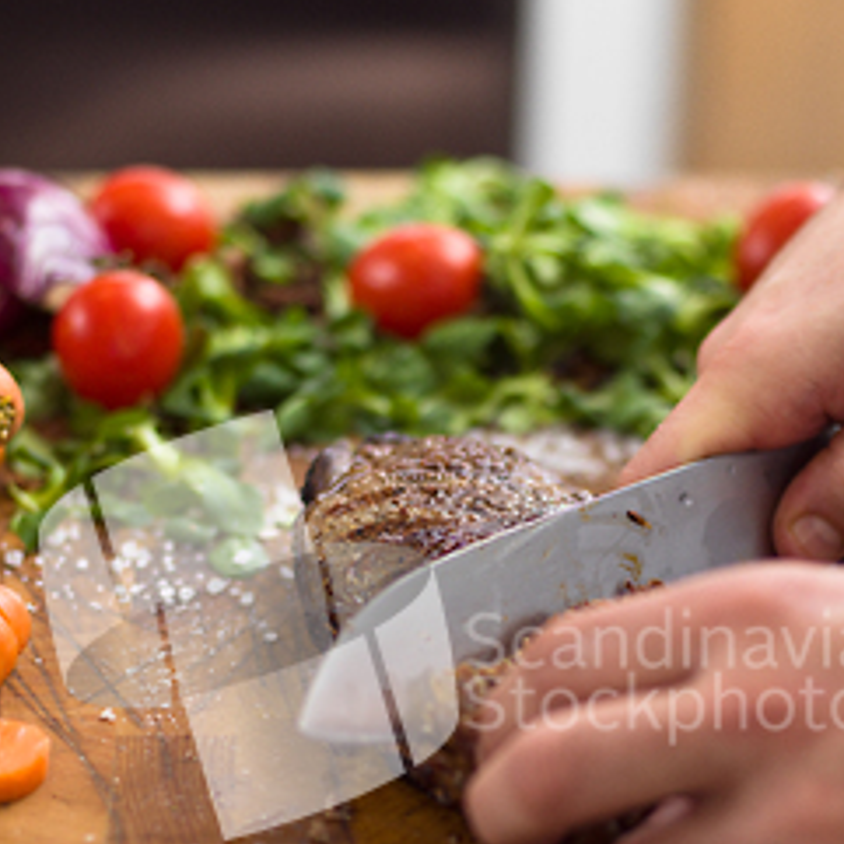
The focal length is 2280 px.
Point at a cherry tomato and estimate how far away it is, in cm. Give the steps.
Pixel: (120, 337)
Edge pixels: (96, 400), (141, 274)
Apparent span = sqrt((141 - 96)^2 + (400 - 274)^2) = 134 px
True span ≈ 3.6 cm
Depth = focal length * true span / apparent span = 2280 * 3.6 / 134 = 61.3 cm
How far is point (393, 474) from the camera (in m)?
0.53
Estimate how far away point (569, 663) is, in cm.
45.7
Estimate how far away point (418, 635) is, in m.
0.49
